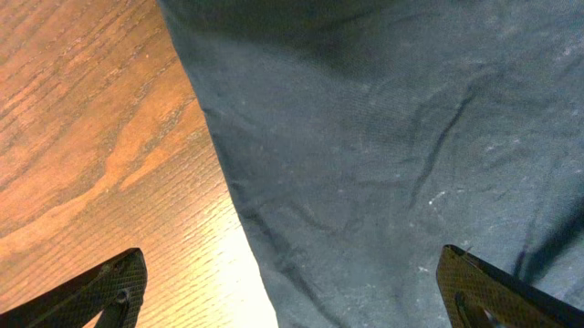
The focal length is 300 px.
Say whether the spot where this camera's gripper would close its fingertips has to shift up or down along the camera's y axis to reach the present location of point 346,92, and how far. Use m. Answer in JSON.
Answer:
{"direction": "up", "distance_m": 0.076}

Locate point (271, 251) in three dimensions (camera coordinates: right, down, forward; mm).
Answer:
(-13, 66, 220)

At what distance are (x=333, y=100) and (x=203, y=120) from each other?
0.087 metres

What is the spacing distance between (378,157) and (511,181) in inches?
2.95

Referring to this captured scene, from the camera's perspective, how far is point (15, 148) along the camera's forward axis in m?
0.205

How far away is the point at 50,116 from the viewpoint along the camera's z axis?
0.198m

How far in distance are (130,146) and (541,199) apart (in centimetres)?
25.8

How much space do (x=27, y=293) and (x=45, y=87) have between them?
0.552 feet

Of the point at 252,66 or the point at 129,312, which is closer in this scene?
the point at 129,312

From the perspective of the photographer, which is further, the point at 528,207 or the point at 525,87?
the point at 528,207

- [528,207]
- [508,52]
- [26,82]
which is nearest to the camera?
[508,52]

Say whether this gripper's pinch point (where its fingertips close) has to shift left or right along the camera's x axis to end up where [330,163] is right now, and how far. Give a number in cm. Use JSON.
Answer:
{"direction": "right", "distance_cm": 2.7}

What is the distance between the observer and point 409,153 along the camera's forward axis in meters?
0.176

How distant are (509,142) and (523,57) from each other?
0.144 feet

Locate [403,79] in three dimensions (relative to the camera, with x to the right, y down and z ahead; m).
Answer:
(0.063, -0.046, 0.162)

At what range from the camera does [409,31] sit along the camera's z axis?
153 millimetres

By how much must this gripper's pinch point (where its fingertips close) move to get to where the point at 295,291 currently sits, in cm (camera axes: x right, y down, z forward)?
(0.5, 6.5, 13.3)

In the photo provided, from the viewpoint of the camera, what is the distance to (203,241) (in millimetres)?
220

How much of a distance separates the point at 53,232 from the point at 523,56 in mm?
322

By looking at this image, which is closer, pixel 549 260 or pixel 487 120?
pixel 487 120

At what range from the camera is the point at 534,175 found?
0.538ft

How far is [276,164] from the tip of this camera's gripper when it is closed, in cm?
11.1

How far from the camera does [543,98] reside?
149 mm

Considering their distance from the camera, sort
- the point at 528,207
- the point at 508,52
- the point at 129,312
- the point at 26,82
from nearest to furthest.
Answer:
the point at 129,312
the point at 508,52
the point at 528,207
the point at 26,82

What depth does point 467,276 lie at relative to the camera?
0.078 metres

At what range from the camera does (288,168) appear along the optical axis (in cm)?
20.0

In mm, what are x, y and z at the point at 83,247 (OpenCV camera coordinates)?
(-157, 65, 224)
